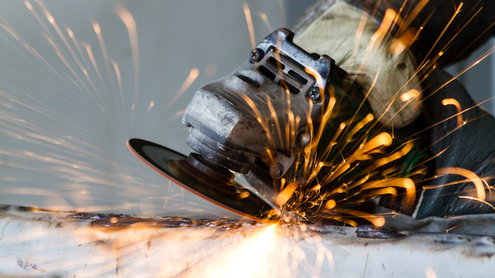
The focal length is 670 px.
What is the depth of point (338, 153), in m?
0.53
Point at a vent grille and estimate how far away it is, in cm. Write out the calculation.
Location: (283, 73)
Edge pixels: (262, 61), (303, 86)
Span in the image = sqrt((303 - 262)^2 + (86 - 61)^2) = 48 px
True span: about 3.5 cm
Depth = focal length * true span / span in the image = 670 * 3.5 / 48 = 48.9 cm
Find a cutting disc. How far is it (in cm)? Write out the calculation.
Location: (204, 181)
Edge pixels: (127, 142), (278, 219)
Span in the image = sqrt((278 - 127)^2 + (219 - 142)^2) = 169 px
True span: about 12.1 cm
Depth = focal length * true span / span in the image = 670 * 12.1 / 169 = 48.0 cm
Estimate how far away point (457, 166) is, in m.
0.57
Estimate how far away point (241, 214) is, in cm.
47.1
